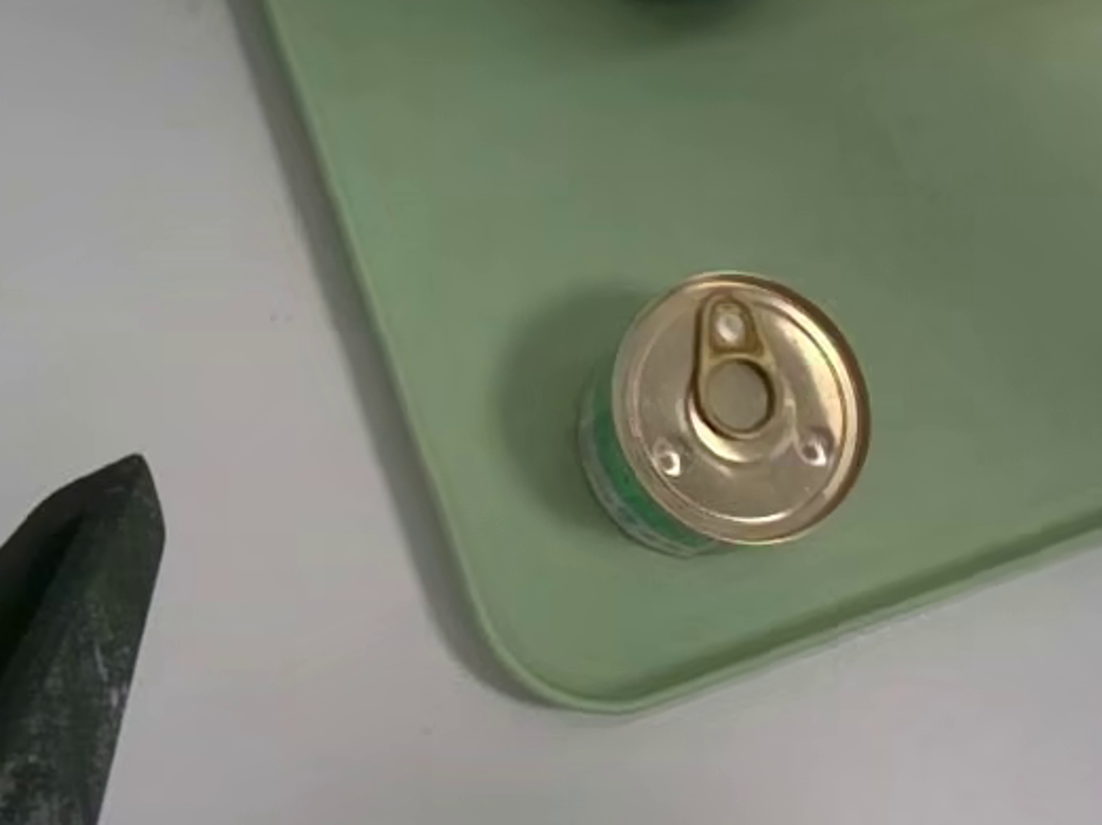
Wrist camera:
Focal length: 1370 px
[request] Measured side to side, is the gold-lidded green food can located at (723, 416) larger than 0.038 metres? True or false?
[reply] true
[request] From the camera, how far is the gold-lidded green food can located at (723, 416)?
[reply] Close to 32.1 centimetres.
